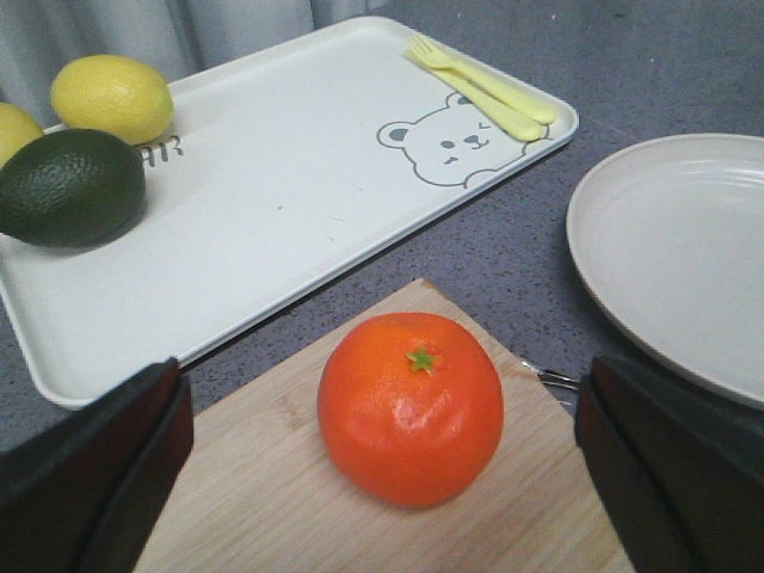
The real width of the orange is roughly 6.9 centimeters.
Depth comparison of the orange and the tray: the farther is the tray.
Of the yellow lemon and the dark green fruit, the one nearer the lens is the dark green fruit.
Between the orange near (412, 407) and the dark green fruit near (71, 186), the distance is 23.5 centimeters.
